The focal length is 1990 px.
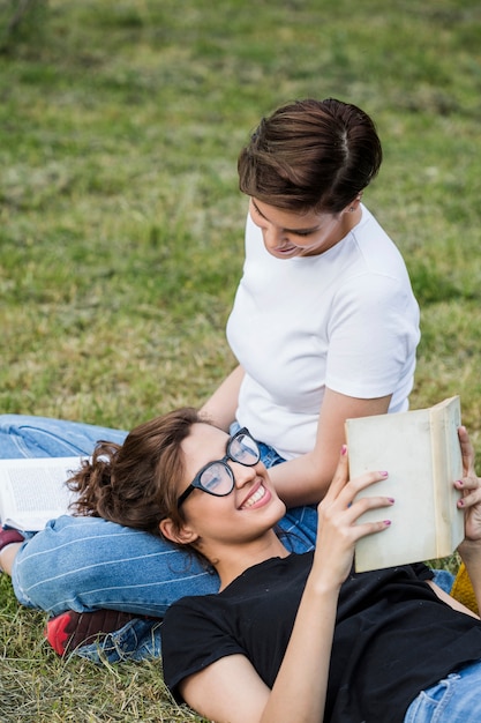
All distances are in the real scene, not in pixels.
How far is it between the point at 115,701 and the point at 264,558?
51cm

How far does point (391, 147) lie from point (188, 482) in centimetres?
984

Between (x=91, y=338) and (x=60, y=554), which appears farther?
(x=91, y=338)

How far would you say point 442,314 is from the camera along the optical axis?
9.56 meters

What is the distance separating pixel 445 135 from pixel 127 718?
11.0 metres

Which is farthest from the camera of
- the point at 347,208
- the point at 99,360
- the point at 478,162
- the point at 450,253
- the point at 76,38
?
the point at 76,38

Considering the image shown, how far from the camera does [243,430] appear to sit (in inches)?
200

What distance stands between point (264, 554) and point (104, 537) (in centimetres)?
52

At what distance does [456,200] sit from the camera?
12516mm

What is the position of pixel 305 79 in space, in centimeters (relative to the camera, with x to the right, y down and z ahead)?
(58, -254, 1788)

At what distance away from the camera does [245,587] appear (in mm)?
4812

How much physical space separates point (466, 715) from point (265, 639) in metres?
0.62

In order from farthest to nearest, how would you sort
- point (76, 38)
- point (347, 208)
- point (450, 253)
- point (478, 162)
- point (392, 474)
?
point (76, 38) → point (478, 162) → point (450, 253) → point (347, 208) → point (392, 474)

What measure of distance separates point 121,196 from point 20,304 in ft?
9.43

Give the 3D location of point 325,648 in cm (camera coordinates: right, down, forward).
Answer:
(17, 56, 389)

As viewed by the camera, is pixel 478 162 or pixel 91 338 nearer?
pixel 91 338

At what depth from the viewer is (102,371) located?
8539 mm

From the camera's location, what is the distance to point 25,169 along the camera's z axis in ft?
42.4

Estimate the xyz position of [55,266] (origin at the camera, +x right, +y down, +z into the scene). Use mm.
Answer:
(-969, -499, 10436)

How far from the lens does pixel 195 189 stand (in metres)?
12.6

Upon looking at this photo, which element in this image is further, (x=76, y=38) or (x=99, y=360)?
(x=76, y=38)

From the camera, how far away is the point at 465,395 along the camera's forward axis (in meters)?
8.23

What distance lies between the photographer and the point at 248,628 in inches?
178
